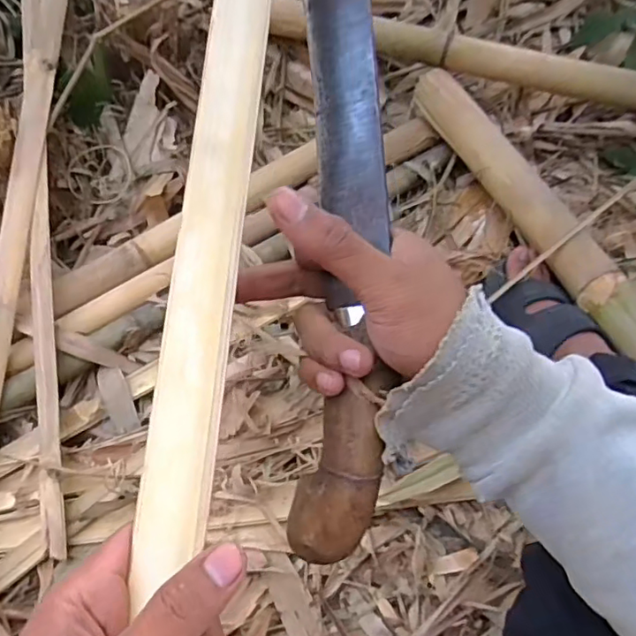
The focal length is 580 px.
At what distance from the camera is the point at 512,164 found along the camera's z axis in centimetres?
83.6

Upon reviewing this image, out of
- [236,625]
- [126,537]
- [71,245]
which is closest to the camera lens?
[126,537]

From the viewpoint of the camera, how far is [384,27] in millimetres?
979

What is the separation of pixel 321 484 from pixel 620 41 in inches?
44.47

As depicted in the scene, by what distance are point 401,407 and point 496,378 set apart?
0.042 m

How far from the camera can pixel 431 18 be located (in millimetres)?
1079

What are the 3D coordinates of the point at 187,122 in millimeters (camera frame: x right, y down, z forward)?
(-206, -303, 920)

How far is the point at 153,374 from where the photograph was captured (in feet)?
2.442

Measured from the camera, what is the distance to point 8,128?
76.0 cm

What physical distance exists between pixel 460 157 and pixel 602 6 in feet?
1.730

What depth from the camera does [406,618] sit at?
1.957ft

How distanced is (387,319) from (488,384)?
0.170ft

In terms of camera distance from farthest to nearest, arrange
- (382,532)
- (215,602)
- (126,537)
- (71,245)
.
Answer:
(71,245), (382,532), (126,537), (215,602)

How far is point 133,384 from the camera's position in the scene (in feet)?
2.400

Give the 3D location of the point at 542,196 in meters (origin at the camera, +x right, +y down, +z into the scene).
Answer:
(0.295, -0.159, 0.809)

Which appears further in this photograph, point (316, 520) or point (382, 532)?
point (382, 532)

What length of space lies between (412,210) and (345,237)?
2.254 feet

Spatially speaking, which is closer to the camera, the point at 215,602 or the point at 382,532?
the point at 215,602

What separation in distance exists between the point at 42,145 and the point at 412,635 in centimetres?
74.6

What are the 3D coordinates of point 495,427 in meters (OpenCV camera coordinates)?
(0.076, 0.048, 0.258)

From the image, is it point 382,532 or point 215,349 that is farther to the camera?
point 382,532

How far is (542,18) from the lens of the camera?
113.4cm

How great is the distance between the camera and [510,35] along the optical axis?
1104 millimetres
